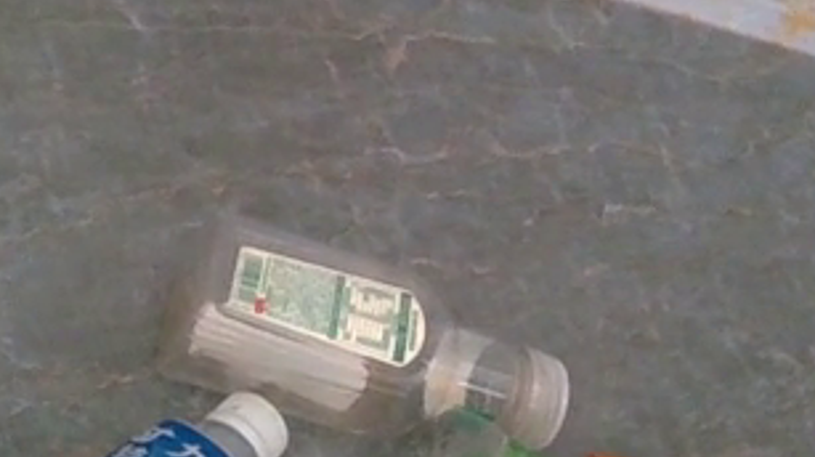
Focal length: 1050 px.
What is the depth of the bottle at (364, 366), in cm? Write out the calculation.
True size ≈ 6.6 cm
Edge pixels: (345, 429), (395, 270)
Size in pixels = sqrt((395 - 345)^2 + (429 - 270)^2) = 167 px
Depth = focal length * true size / size in pixels = 1050 * 6.6 / 167 = 41.5 cm
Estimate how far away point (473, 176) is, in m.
0.527
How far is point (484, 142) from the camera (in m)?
0.541
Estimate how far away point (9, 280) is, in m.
0.414
